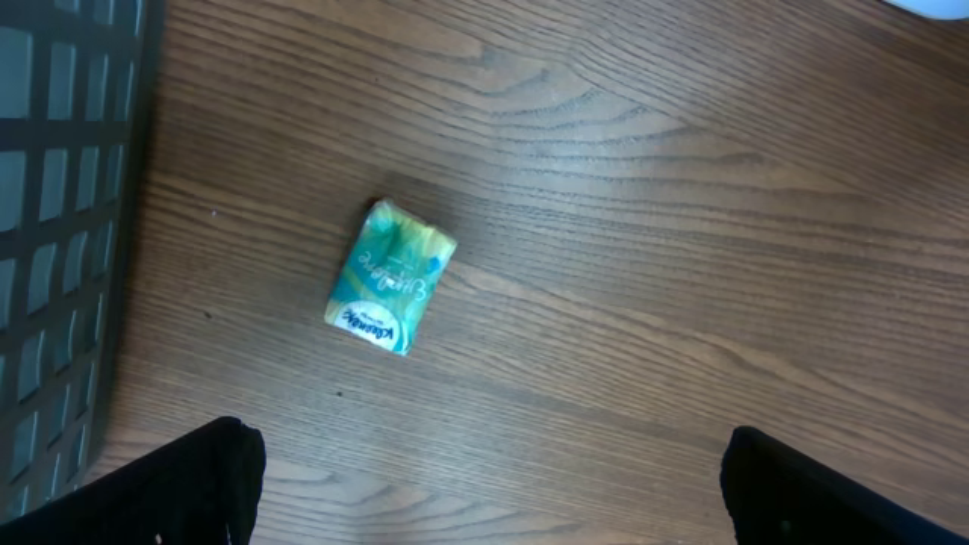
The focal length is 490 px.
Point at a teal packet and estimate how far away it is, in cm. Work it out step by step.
Pixel: (401, 252)
Endpoints: (363, 337), (416, 218)
Apparent size = sqrt((416 - 363)^2 + (337 - 218)^2) = 130 px
Physical size ≈ 7.2 cm
Distance from the camera = focal length * physical size / apparent size = 490 * 7.2 / 130 = 27.1 cm
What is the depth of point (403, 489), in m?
0.34
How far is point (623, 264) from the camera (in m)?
0.31
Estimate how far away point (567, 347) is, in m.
0.32
